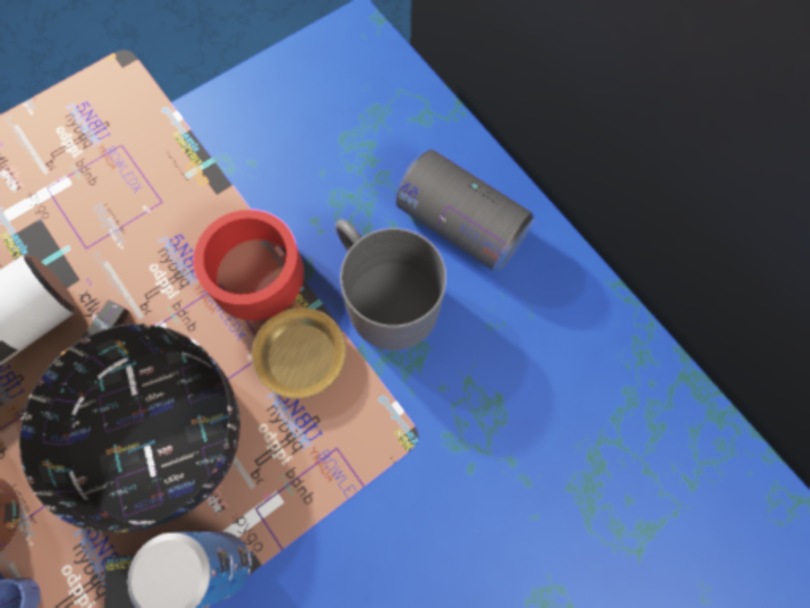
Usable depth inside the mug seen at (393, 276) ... 7.3 centimeters
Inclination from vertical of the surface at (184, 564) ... 90°
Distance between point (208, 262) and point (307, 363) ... 13.2 centimeters
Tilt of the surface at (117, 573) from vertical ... 90°
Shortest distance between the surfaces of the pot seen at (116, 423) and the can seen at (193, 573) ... 1.9 centimeters
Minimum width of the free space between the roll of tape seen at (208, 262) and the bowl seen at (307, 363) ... 0.8 centimeters
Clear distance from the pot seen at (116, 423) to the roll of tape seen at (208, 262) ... 4.4 centimeters
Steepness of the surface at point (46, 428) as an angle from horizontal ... 84°
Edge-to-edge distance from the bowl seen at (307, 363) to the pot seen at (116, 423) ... 2.3 centimeters
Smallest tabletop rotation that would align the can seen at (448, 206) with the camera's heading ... 56°
